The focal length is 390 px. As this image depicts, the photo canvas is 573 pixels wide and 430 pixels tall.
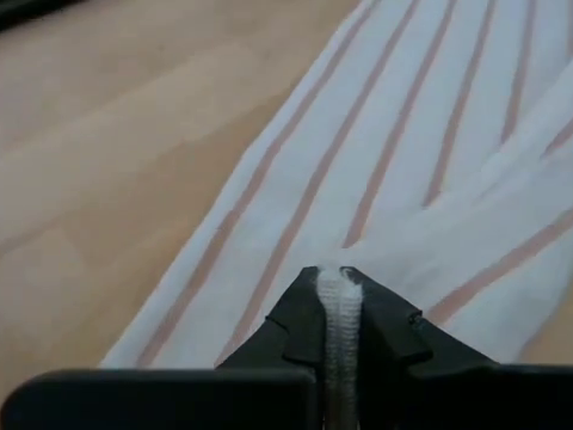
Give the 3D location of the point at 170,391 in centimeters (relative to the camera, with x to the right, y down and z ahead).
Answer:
(-1.1, 1.6, 3.5)

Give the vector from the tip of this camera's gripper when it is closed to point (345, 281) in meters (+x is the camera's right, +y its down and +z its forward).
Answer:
(0.002, -0.004, -0.017)

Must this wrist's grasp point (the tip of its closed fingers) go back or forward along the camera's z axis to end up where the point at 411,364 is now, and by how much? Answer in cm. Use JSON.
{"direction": "back", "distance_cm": 5.3}

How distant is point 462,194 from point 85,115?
10.75 inches

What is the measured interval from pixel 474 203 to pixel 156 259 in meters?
0.17

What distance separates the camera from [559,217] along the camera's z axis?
193 mm

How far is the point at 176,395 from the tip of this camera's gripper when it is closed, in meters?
0.08

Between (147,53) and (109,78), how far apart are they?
0.04 metres

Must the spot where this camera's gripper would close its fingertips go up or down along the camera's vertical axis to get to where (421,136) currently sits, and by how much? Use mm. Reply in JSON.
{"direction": "up", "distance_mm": 69}

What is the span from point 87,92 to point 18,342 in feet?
0.69

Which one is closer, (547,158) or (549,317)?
(549,317)

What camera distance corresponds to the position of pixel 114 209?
0.23m

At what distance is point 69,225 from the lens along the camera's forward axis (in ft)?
0.75

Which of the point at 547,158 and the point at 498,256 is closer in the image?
the point at 498,256

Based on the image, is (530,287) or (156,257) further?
(156,257)

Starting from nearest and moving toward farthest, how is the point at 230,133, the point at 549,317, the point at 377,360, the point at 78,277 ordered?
the point at 377,360
the point at 549,317
the point at 78,277
the point at 230,133

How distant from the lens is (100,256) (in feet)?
0.70

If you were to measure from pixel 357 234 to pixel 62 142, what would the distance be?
0.22m

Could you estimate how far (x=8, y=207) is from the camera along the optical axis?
9.64 inches

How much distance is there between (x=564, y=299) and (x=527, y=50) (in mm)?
200

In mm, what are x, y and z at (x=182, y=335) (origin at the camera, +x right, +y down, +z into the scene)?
(-48, 55, 178)

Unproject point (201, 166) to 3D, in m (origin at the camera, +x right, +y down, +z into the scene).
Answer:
(-0.054, -0.031, 0.248)

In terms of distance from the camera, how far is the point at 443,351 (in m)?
0.06

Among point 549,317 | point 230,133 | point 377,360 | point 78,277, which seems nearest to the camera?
point 377,360

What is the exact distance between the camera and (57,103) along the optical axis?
313 millimetres

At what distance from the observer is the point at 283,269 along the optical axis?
0.19m

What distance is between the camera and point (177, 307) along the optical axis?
0.614 ft
